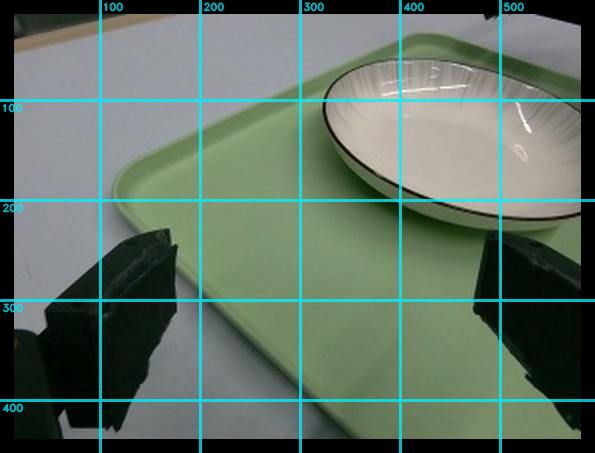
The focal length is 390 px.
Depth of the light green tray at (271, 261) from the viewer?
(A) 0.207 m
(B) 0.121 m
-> (A)
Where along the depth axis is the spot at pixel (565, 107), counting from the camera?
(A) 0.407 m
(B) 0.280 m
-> (B)
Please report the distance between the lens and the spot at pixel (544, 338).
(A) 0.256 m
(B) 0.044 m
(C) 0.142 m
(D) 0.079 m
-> (D)
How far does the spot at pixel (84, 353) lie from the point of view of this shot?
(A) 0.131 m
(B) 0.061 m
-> (B)
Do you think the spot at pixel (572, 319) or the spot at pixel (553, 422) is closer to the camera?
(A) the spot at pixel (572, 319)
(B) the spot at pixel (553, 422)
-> (A)
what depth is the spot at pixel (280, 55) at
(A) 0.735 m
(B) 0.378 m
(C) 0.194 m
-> (B)
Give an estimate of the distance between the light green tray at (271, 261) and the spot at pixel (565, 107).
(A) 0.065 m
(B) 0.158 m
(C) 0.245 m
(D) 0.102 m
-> (C)
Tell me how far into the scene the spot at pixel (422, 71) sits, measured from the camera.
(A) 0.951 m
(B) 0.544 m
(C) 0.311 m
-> (C)
